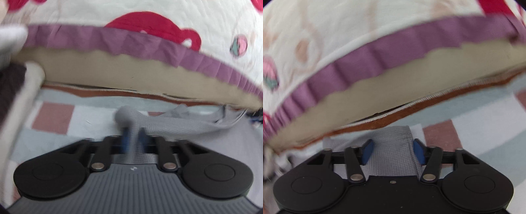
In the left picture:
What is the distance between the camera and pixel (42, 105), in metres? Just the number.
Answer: 0.207
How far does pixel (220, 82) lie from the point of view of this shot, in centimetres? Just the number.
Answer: 27.0
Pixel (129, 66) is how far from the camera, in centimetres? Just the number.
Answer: 23.3
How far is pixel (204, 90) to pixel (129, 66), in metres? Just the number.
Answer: 0.211
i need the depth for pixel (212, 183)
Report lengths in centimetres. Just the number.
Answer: 4.1
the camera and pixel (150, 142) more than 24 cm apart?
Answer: no
